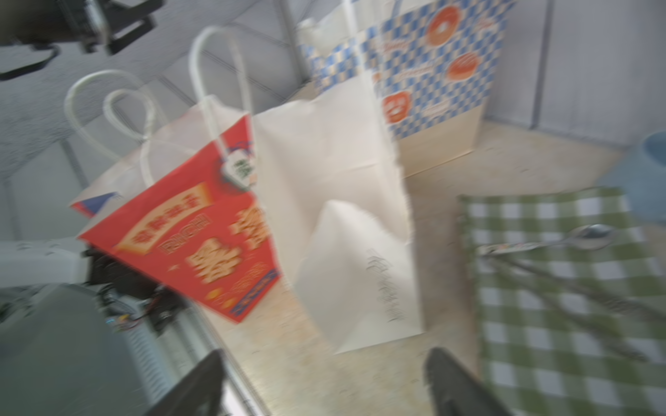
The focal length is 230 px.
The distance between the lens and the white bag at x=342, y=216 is 17.6 centimetres.
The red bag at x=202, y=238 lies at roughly 29.5 centimetres from the camera.
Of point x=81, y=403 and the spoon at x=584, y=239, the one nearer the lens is the spoon at x=584, y=239.
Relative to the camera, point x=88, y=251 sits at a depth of 37.0 centimetres.
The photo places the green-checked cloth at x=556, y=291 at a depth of 31.6 centimetres.
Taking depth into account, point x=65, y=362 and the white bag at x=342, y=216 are 67.0 centimetres apart.
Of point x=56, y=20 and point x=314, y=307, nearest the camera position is point x=314, y=307.
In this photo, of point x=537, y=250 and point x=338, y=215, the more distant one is point x=537, y=250.
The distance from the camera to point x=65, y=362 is 46.7 centimetres.
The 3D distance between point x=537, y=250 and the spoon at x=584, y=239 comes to 5.6 centimetres.
